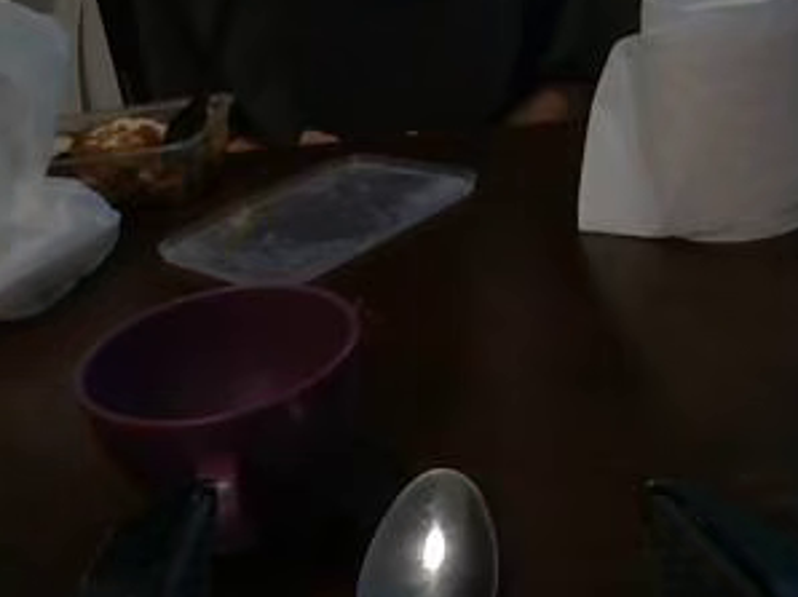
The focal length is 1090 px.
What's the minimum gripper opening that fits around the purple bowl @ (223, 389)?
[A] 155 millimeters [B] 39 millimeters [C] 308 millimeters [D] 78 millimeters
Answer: [D]
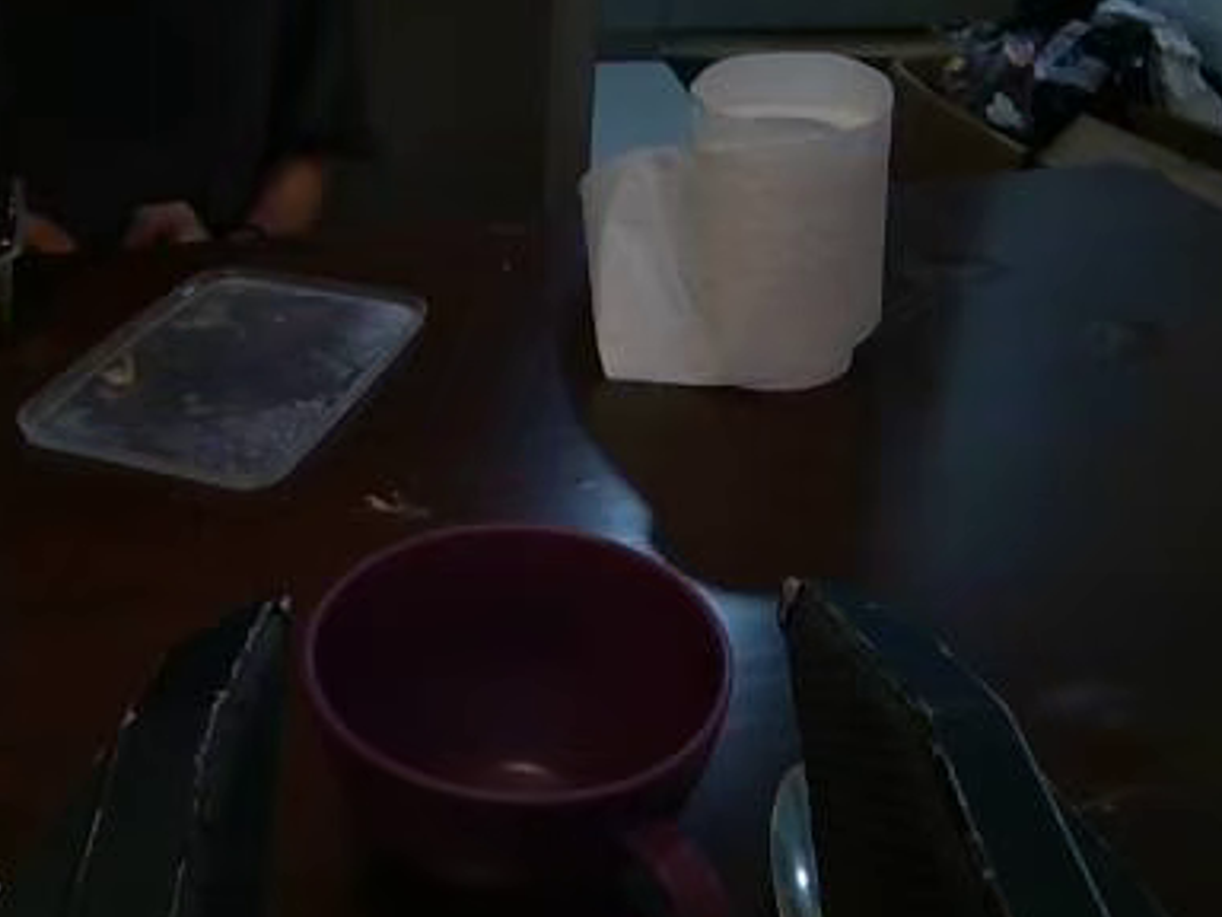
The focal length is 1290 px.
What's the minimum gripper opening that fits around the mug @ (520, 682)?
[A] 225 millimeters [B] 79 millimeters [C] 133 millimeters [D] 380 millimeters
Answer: [B]
